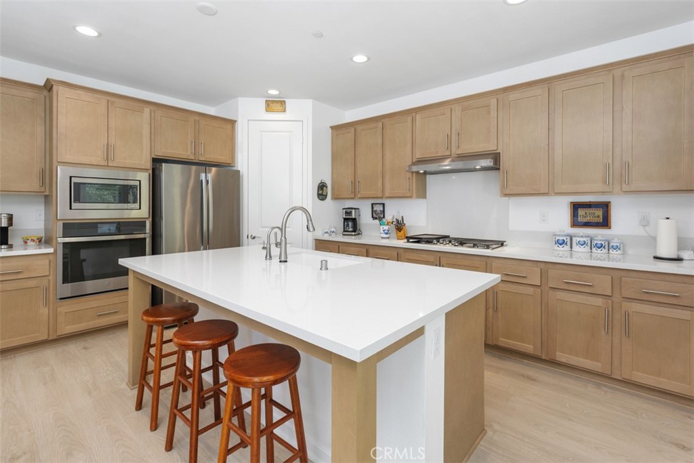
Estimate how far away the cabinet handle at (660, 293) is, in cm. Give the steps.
Endpoints: (641, 290), (680, 295)
True span ≈ 27.2 cm
Span in the image = sqrt((680 - 641)^2 + (295 - 290)^2) = 39 px
Focal length ≈ 310 px
Depth = focal length * true span / span in the image = 310 * 27.2 / 39 = 216.2 cm
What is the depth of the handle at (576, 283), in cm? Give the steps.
Endpoints: (562, 281), (593, 285)
True span ≈ 22.8 cm
Span in the image = sqrt((593 - 562)^2 + (285 - 281)^2) = 31 px
Depth = focal length * true span / span in the image = 310 * 22.8 / 31 = 228.0 cm
